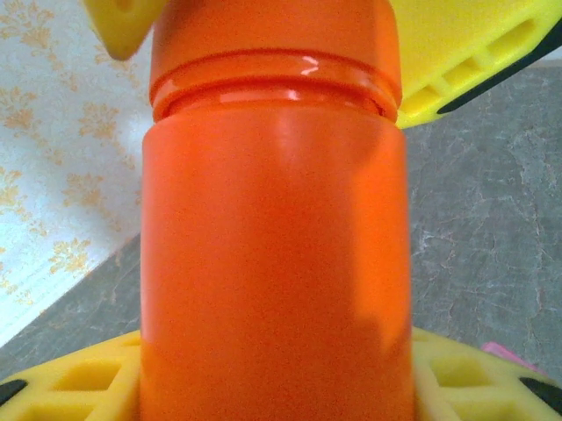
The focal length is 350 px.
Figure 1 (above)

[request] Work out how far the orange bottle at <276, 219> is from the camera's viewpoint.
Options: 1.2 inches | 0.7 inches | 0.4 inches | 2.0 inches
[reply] 2.0 inches
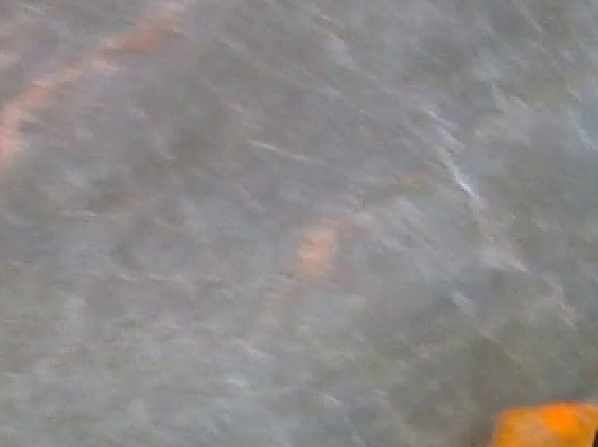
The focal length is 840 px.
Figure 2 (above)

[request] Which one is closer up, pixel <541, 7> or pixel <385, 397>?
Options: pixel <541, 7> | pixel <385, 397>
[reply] pixel <385, 397>
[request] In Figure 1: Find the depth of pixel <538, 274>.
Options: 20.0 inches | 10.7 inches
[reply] 10.7 inches
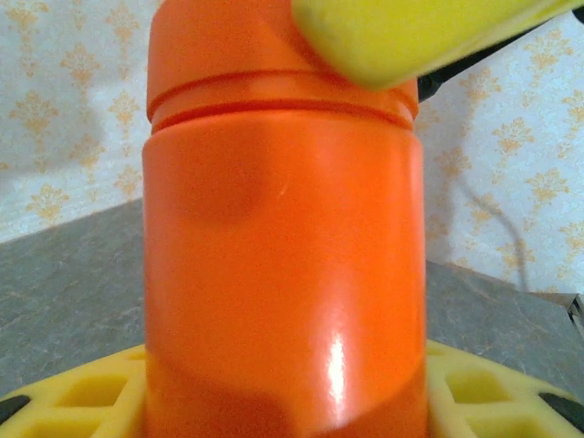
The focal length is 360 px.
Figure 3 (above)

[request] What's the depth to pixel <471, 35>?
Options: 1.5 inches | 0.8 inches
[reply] 1.5 inches
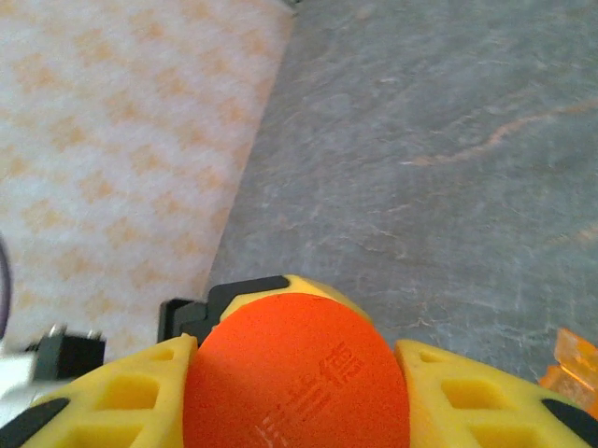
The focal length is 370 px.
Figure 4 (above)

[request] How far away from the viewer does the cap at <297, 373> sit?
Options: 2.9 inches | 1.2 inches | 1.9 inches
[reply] 2.9 inches
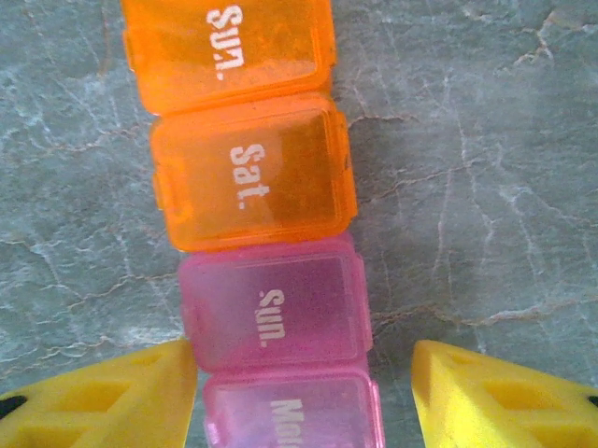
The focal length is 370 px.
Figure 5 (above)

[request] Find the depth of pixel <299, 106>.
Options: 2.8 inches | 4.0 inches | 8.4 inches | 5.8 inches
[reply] 2.8 inches
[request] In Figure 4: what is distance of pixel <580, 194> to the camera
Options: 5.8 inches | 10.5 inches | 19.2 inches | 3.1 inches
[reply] 10.5 inches
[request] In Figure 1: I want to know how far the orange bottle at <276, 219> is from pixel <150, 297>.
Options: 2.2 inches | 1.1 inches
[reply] 1.1 inches
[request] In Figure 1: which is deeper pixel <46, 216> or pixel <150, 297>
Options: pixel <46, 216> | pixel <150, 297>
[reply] pixel <46, 216>
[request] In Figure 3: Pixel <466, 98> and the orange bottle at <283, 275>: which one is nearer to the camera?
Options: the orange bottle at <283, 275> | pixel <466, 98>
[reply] the orange bottle at <283, 275>
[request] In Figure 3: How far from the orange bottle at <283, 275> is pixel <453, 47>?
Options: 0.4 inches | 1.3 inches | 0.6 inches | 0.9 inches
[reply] 1.3 inches
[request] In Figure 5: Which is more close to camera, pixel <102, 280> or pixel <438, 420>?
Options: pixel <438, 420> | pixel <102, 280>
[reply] pixel <438, 420>
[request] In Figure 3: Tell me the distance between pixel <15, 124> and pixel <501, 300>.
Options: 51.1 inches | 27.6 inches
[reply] 27.6 inches
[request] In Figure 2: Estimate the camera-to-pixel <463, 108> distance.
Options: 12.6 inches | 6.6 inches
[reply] 12.6 inches
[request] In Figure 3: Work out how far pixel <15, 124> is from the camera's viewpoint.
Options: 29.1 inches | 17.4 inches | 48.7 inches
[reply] 17.4 inches
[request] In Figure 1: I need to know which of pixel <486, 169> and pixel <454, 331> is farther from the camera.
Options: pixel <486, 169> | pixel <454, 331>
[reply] pixel <486, 169>
